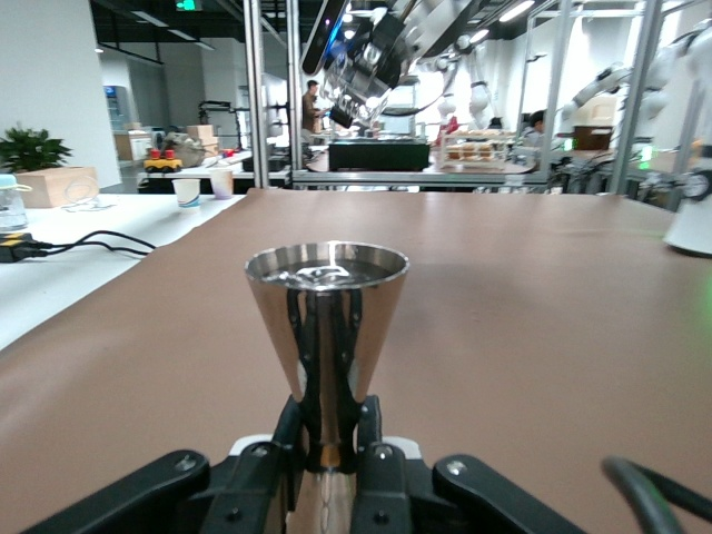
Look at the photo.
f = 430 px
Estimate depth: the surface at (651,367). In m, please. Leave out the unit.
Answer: 0.414
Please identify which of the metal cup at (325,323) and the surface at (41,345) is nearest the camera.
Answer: metal cup at (325,323)
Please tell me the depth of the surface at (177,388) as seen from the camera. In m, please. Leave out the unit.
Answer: 0.379
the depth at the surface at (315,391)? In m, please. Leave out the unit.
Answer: 0.127
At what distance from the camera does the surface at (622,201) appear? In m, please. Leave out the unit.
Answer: 1.287
